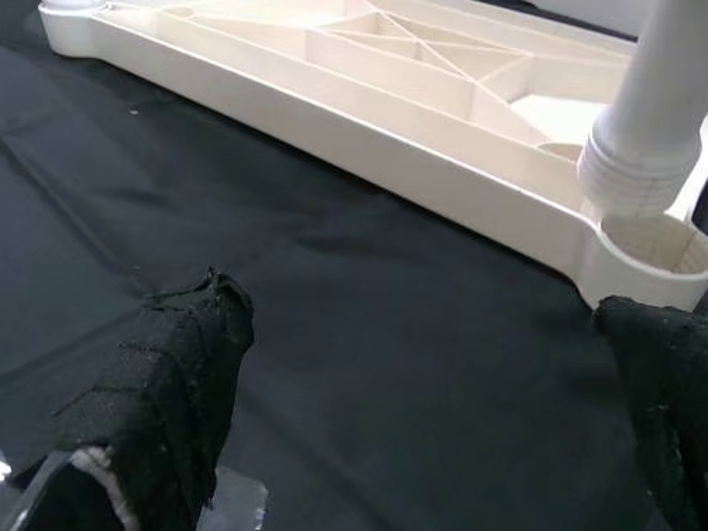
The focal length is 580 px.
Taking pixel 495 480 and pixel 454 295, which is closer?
pixel 495 480

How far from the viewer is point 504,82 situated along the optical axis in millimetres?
428

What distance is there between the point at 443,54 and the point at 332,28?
0.10 metres

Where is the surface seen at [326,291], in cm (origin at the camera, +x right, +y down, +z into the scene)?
(-1.2, 1.1, 25.8)

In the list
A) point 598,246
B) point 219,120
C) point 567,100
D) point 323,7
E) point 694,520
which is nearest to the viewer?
point 694,520

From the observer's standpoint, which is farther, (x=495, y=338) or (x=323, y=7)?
(x=323, y=7)

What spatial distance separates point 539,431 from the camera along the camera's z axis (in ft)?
0.66

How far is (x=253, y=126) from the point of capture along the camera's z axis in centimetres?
38.3

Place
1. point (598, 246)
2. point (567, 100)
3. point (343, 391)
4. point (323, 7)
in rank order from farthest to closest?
point (323, 7) > point (567, 100) > point (598, 246) > point (343, 391)

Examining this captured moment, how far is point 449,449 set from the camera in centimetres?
19.4

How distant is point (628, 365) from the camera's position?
9.3cm

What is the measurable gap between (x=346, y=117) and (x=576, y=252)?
149 mm

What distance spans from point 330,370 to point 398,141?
0.14 meters

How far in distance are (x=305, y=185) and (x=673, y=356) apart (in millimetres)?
269

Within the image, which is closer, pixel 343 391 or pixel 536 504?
pixel 536 504

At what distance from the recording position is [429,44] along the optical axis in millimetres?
468

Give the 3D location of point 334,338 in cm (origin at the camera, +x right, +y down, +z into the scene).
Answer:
(-0.7, 2.9, 23.4)

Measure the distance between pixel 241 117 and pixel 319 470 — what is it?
0.27 m

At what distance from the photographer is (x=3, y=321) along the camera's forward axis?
0.23 m

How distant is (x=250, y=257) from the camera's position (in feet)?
0.90

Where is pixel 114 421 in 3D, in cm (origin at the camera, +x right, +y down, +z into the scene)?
(-2.5, 1.7, 6.4)

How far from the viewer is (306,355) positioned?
22.7cm

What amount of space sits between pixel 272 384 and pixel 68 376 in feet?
0.24
